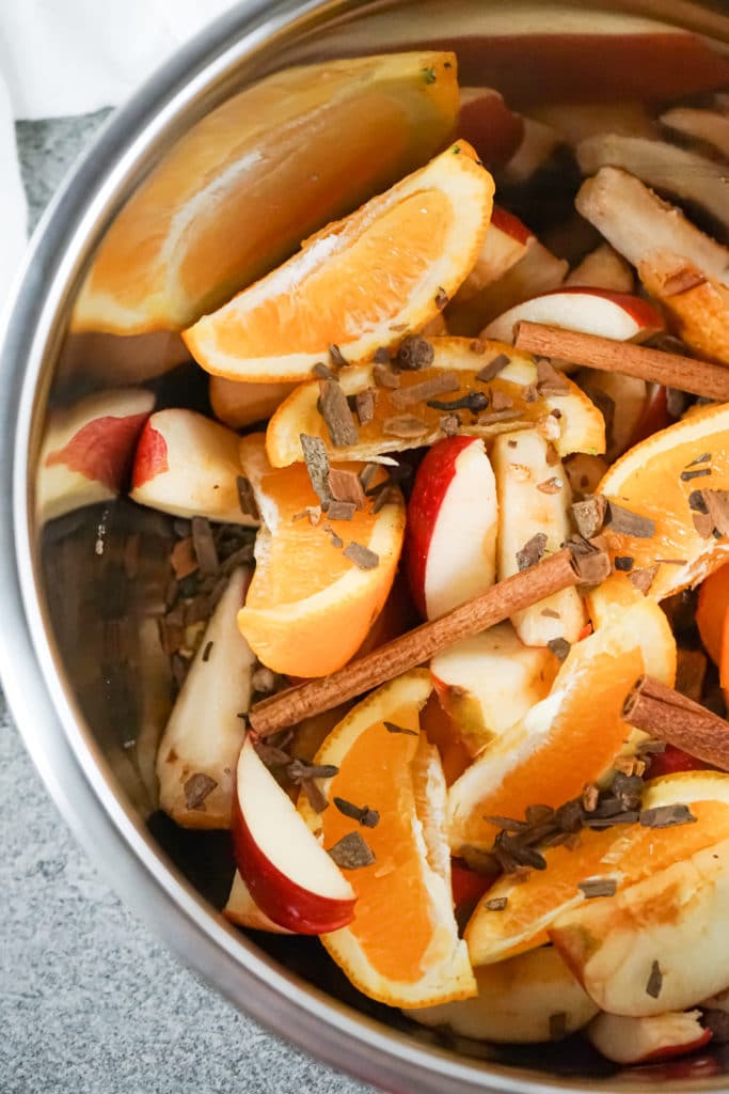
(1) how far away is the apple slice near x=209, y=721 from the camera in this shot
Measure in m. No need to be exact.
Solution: 0.32 m
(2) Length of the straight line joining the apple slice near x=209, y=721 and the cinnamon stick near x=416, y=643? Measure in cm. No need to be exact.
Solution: 5 cm
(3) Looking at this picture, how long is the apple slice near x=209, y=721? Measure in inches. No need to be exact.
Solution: 2 in
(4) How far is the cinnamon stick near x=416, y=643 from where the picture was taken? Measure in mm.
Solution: 310 mm
